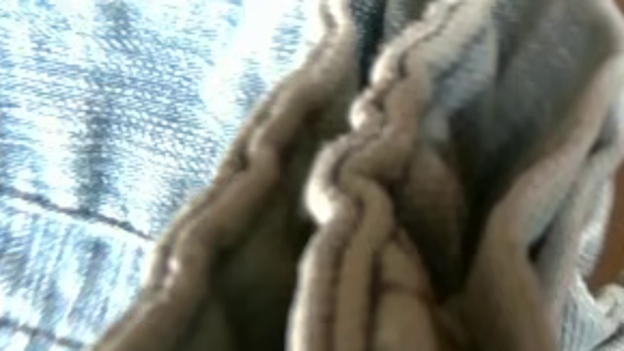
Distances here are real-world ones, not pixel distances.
### How far would I have to move to get from the spot at (622, 311) to the spot at (457, 67) in a straight line?
About 0.036 m

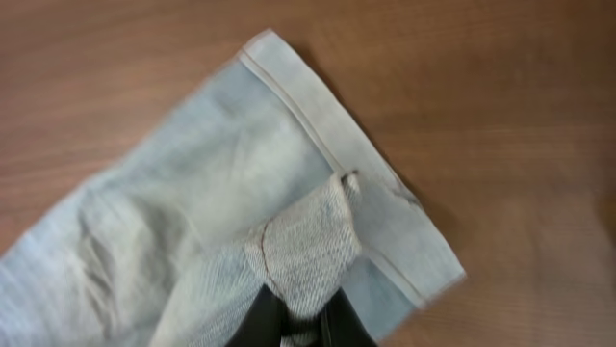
### How far would I have to move to get from the spot at (36, 331) to the spot at (536, 214) in a straight line?
About 0.449 m

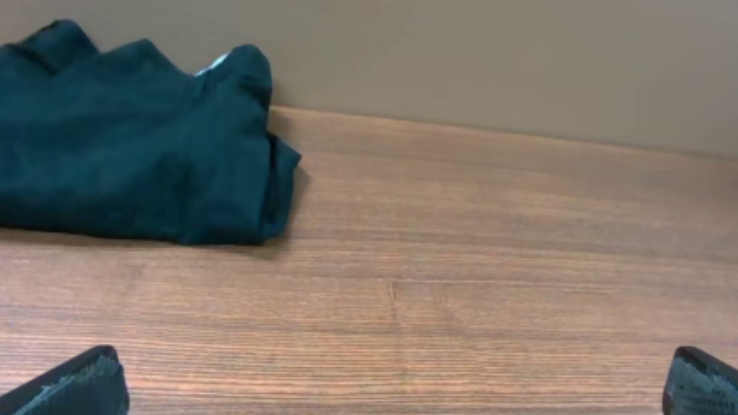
### How far would I have to move to get from the spot at (97, 126) to the spot at (520, 295) in a straight line?
About 0.337 m

